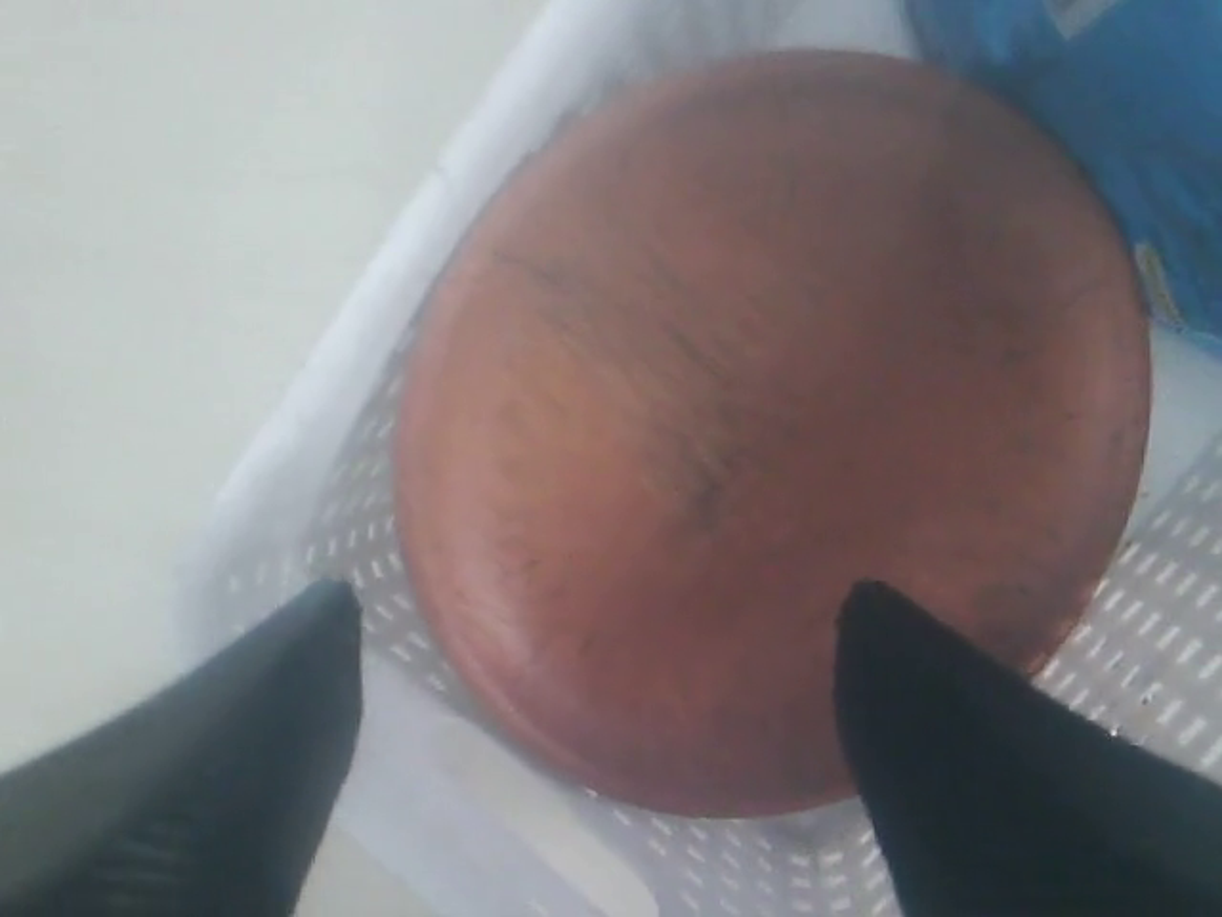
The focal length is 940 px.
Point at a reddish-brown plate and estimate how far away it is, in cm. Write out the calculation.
Location: (764, 423)
Opposite edges: (436, 638), (1100, 206)
Size in pixels = √((1100 - 436)² + (638 - 206)²) = 792 px
Physical size ≈ 14.3 cm
Depth = focal length × physical size / size in pixels = 940 × 14.3 / 792 = 17.0 cm
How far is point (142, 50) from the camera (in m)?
0.247
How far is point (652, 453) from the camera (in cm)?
17.7
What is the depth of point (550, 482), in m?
0.171
